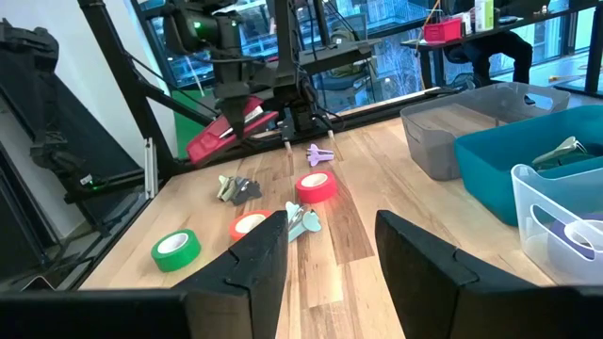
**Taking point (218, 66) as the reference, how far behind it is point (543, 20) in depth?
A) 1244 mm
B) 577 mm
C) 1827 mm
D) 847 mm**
C)

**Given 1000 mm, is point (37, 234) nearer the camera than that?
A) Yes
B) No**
B)

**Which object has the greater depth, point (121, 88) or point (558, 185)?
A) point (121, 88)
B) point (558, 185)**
A)

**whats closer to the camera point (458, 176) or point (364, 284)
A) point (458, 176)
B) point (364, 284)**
B)

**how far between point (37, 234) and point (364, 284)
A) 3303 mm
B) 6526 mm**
A)

